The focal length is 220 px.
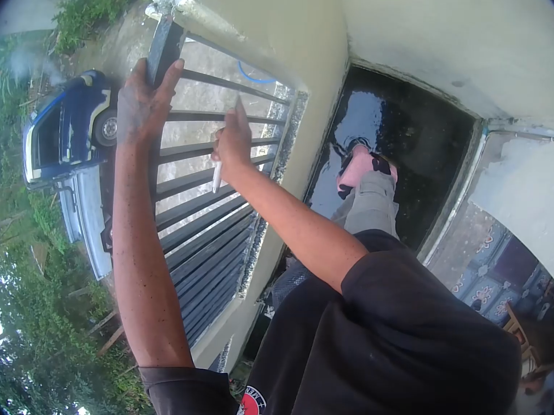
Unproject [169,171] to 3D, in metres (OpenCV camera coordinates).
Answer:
(-1.540, -0.522, 2.903)

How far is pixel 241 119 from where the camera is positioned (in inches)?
14.96

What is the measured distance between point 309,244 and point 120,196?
0.868ft

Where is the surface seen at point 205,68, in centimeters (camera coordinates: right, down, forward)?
(-85.4, -164.7, 217.7)

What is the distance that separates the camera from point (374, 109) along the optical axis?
4.087 ft

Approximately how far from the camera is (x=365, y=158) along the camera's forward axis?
1.124 meters

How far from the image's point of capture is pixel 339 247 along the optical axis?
12.29 inches

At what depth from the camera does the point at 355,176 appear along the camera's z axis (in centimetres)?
117.2

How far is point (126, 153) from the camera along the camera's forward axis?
20.6cm

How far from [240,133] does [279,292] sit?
1.023 feet

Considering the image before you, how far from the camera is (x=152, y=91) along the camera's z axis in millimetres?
212

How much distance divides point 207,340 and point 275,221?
87.3 cm

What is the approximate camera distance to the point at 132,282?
193 mm

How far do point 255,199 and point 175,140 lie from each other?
2.777 m

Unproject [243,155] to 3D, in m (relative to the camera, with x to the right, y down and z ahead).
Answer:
(-0.055, -0.084, 0.351)

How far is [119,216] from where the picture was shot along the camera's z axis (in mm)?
201

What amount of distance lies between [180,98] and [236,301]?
8.270 feet

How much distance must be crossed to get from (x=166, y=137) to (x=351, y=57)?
2.640 meters
